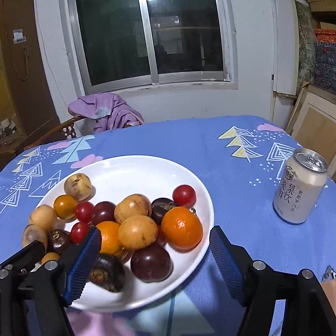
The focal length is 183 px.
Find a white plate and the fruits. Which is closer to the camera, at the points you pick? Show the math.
White plate: pixel (125, 169), depth ≈ 31.5 cm
Fruits: pixel (137, 231), depth ≈ 15.7 cm
Compare the depths: 15.7 < 31.5
Closer: fruits
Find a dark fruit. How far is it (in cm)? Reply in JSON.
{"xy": [108, 273], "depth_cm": 14.7}
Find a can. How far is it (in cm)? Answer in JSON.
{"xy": [299, 187], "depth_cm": 16.8}
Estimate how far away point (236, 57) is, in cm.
93.9
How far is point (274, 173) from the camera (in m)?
0.281
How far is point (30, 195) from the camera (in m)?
0.332
